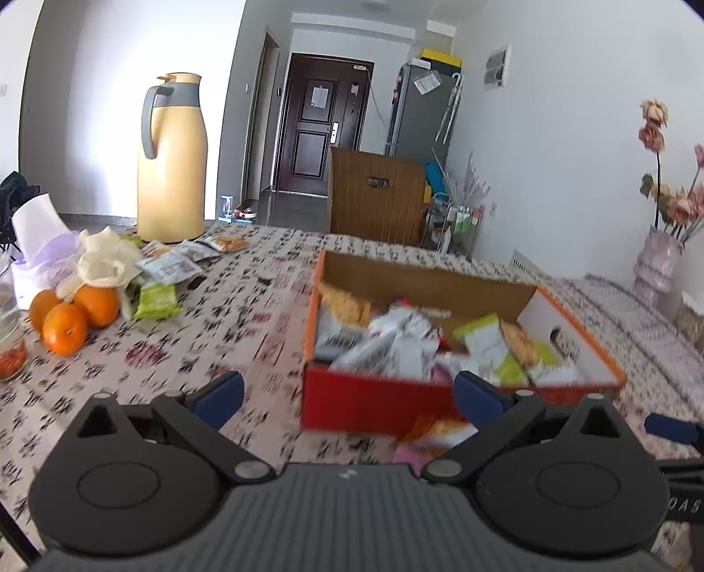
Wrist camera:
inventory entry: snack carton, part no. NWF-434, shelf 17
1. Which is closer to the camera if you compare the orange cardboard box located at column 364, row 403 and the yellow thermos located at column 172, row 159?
the orange cardboard box
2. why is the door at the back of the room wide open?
it isn't, that door is shut
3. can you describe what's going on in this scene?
a black gripper is facing a table with a patterned cloth, where an open box full of packets sits in the middle. there's some fruit, crumpled bags and a tall jug on the left, and a vase of flowers on the right. behind the table you can see a hallway leading to a dark door.
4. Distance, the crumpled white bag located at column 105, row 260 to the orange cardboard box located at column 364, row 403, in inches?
roughly 13.1 inches
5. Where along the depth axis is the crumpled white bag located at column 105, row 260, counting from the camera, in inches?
roughly 12.2 inches
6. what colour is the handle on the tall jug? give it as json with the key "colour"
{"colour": "grey"}
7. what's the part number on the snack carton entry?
the part number is NWF-434.
